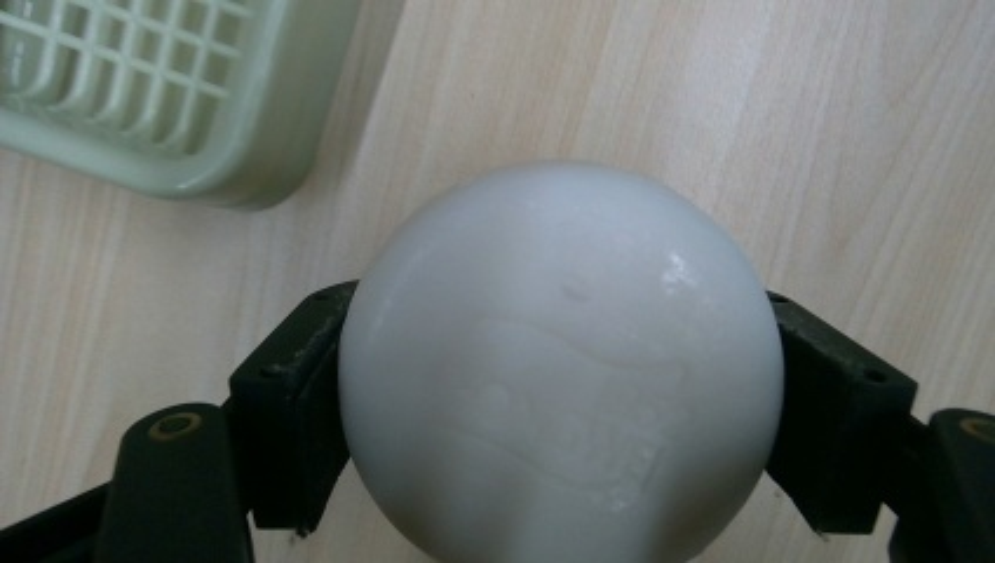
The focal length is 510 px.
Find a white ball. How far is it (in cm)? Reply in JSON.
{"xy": [562, 357], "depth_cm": 6.5}
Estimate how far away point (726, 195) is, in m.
0.138
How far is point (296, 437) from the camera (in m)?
0.067
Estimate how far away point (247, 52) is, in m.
0.103
